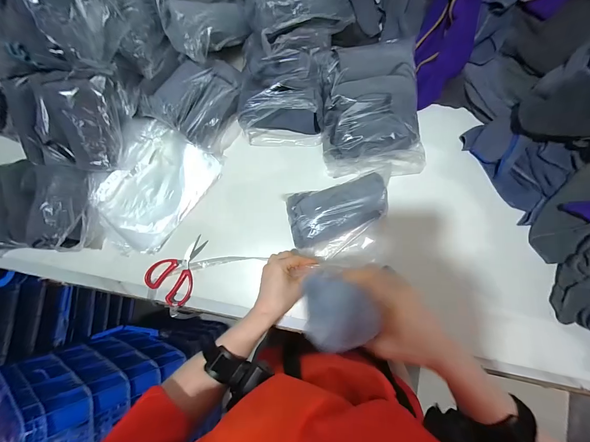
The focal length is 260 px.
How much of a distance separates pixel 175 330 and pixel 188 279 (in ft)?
2.484

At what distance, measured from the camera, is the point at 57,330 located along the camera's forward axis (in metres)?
0.932

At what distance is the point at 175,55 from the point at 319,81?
0.939ft

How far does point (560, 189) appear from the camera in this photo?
0.451 metres

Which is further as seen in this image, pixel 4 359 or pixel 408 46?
pixel 4 359

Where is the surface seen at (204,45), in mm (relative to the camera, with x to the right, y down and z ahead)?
(-158, -305, 452)

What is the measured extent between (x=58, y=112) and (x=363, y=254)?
59.1 cm

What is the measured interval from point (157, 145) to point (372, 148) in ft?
1.418

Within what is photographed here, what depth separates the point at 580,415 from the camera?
101.8 centimetres

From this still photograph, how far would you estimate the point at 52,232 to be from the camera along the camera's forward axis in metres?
0.472

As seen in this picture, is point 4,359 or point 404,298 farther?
point 4,359

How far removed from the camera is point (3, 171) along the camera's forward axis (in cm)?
50.0

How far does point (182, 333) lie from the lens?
44.44 inches

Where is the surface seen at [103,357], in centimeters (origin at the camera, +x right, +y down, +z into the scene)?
(-57.4, 41.0, 78.2)

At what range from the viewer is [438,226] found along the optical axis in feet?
1.586

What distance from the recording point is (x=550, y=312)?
45.4 centimetres

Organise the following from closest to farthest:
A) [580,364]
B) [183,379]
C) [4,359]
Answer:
[183,379] < [580,364] < [4,359]

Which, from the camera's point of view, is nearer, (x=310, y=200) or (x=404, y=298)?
(x=404, y=298)

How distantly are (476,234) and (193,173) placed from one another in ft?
1.872

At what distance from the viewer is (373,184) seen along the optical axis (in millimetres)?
446

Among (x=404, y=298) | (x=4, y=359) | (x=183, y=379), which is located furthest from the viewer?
(x=4, y=359)

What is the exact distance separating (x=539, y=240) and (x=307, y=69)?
1.720ft

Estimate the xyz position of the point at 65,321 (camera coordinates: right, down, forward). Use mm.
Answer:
(-847, 371, 962)
